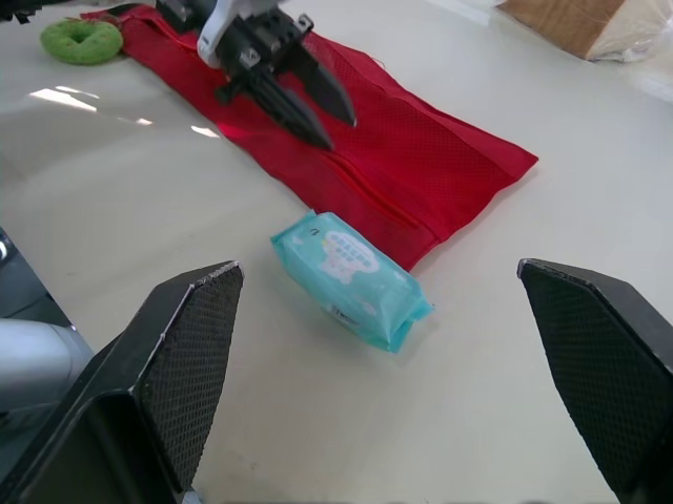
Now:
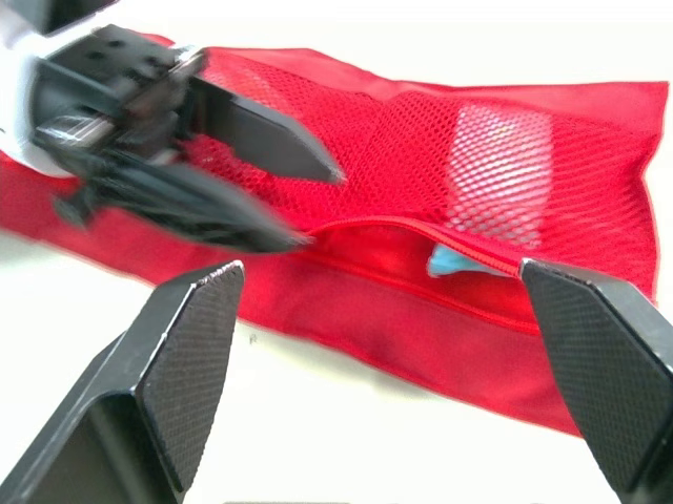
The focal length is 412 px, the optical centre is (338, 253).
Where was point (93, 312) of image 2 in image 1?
[196, 195]
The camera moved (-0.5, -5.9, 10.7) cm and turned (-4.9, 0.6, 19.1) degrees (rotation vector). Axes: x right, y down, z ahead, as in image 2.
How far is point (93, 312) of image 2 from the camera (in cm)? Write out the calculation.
Same point in image 1: (196, 195)
Lens distortion: small
With the camera's turn undone = (196, 195) rotated by (4.9, -0.6, -19.1) degrees = (172, 210)
Parallax in y = 210 - 312 = -102 px
Pixels from centre = 210 - 253 = -43 px
Depth = (focal length · move down - pixels from centre · move ahead) / parallax = (412 · (-5.9) - (-43) · 10.7) / (-102) = (-2430.8 - (-460.1)) / (-102) = -1970.7 / (-102) = 19.3 cm
